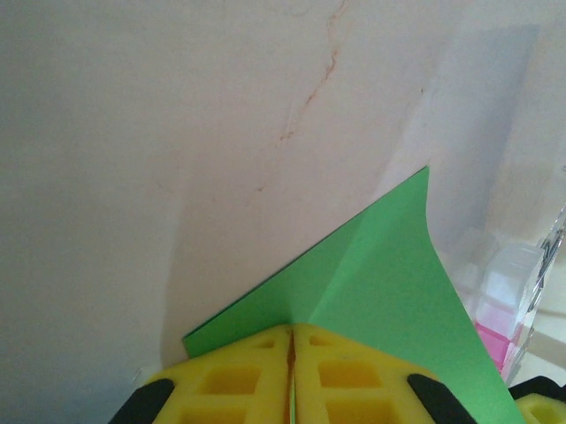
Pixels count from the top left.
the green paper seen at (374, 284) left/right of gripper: right
